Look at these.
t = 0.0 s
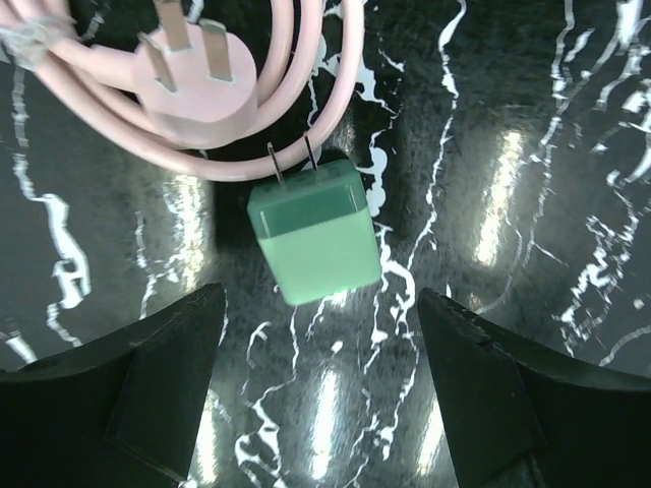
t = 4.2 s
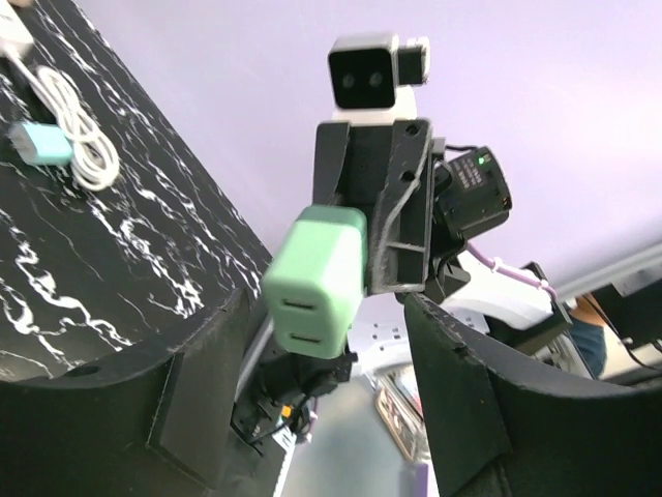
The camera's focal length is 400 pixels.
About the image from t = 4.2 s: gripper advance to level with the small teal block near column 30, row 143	28.4 centimetres.
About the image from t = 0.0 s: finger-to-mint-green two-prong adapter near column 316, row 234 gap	2.6 centimetres.
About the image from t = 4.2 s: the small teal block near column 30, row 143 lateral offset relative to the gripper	32.6 centimetres left.
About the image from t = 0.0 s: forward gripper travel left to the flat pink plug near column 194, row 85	3.0 centimetres.
